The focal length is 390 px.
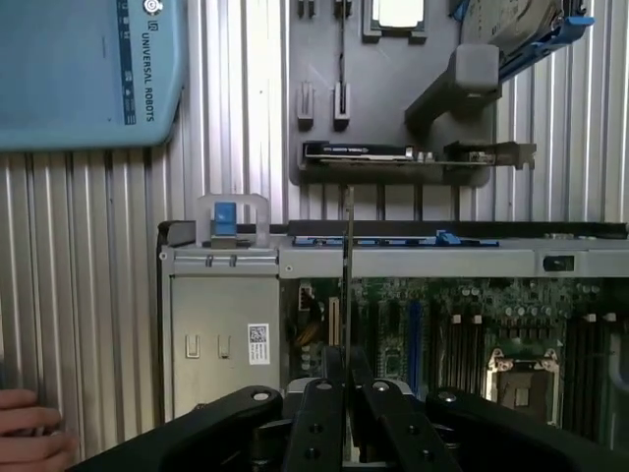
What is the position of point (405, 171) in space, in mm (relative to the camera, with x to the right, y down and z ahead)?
(94, -71, 398)

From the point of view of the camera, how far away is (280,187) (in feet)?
1.318

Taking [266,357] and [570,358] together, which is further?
[570,358]

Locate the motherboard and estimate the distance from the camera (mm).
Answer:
(441, 315), 390 mm

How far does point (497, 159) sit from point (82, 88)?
0.376m

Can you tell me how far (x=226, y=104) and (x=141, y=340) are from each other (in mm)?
263

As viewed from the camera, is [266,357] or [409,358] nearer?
[266,357]

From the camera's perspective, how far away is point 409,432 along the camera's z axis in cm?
8.5

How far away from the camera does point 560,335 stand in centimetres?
39.5

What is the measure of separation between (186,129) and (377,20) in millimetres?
219

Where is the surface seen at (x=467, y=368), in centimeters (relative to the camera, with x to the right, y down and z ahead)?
(15.7, 13.0, 39.3)

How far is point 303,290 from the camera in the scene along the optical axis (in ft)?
1.197

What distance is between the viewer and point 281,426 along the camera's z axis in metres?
0.098

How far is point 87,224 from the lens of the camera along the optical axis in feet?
1.308

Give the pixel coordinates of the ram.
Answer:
[348,265]

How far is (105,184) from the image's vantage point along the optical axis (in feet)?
1.302

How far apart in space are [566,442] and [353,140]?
34.1 cm

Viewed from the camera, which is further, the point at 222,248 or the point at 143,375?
the point at 143,375

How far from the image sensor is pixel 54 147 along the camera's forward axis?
35.6 cm
